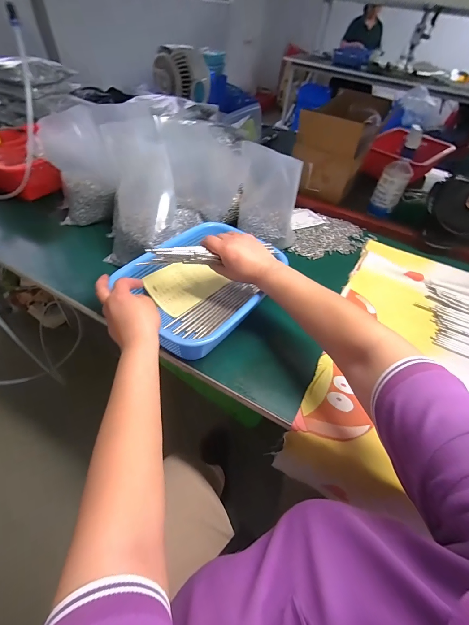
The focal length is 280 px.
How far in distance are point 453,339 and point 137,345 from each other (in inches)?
21.36

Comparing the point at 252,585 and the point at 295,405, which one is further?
the point at 295,405

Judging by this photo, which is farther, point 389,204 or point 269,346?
point 389,204

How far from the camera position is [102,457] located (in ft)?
0.83

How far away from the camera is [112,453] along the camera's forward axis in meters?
0.25

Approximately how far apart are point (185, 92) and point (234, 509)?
1436 mm

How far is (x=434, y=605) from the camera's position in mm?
164

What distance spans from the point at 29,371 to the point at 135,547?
1.04 metres

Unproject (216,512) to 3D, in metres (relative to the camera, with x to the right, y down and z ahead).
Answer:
(-0.035, 0.388, 0.547)

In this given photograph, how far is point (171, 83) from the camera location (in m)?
0.97

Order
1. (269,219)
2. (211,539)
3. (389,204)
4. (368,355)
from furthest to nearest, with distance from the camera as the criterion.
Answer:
(389,204) → (269,219) → (211,539) → (368,355)

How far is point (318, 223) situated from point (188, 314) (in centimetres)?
45.4

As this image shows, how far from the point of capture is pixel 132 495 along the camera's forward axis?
23.4cm

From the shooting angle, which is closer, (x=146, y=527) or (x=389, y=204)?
(x=146, y=527)

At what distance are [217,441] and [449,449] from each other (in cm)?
90.6

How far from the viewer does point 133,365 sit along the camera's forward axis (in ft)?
1.05

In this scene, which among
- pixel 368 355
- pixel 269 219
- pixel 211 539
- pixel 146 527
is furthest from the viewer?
pixel 269 219

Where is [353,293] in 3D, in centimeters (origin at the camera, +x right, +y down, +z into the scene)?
(24.5, -3.9, 57.9)

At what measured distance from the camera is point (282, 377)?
457mm

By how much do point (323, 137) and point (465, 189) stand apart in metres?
0.34

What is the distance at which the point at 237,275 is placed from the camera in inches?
17.79

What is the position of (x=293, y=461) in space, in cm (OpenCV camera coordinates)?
(9.1, 23.0, 43.6)

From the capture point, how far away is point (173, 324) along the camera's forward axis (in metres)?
0.47
